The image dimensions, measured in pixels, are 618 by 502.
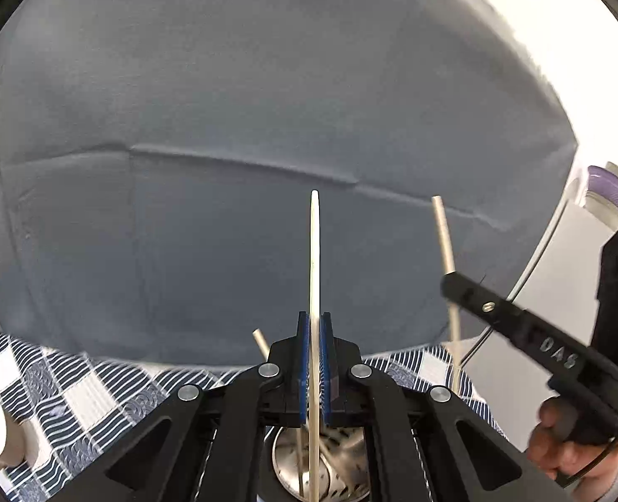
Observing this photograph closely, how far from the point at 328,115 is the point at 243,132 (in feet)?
0.240

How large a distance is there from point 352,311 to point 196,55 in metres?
0.350

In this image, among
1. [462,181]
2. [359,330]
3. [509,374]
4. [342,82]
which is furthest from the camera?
[509,374]

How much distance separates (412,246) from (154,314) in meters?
0.332

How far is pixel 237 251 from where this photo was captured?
0.811ft

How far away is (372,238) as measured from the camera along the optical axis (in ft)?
0.942

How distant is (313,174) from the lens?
22.5cm

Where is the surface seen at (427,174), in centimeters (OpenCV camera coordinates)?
(13.3, -8.7, 25.9)

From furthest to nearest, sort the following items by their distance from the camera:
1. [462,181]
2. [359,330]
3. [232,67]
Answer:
[359,330] → [462,181] → [232,67]

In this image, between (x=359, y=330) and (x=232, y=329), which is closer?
(x=232, y=329)

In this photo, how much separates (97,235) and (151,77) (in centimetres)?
15.5

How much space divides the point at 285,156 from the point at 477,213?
29.1 cm

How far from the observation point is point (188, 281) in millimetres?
250

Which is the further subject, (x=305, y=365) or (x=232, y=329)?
(x=232, y=329)

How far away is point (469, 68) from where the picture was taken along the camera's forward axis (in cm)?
19.3

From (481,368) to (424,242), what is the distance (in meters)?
0.654

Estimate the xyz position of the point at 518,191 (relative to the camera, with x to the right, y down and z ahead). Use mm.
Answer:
(361, -106, 325)

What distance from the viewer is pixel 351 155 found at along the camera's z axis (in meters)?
0.224

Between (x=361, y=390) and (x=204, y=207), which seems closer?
(x=361, y=390)

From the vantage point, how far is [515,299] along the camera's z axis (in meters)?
0.579

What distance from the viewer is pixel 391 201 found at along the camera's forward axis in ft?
0.867

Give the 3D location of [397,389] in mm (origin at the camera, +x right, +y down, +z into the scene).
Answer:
(27, 42, 67)

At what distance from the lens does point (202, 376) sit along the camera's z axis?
33.7 cm
